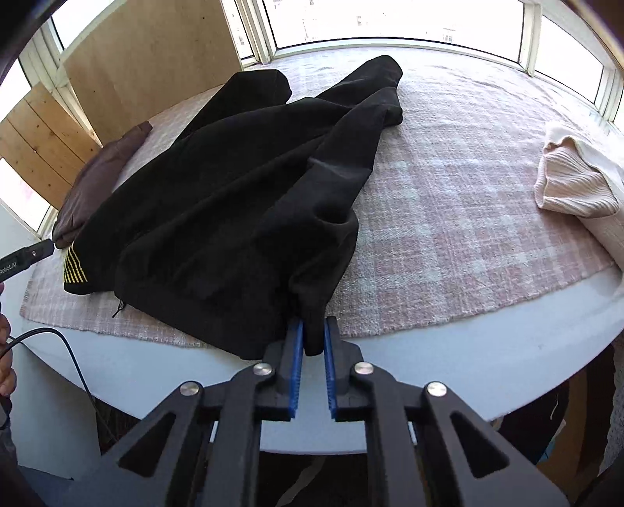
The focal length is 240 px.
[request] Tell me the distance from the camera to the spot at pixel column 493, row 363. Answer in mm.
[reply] Roughly 97 millimeters.
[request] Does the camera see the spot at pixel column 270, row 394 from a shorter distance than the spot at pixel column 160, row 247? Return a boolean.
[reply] True
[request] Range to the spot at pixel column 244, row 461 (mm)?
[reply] About 40 millimeters.
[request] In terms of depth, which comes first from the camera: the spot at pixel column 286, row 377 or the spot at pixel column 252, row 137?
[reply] That's the spot at pixel column 286, row 377.
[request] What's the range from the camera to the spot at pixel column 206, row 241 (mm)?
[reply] Depth: 165 millimeters.
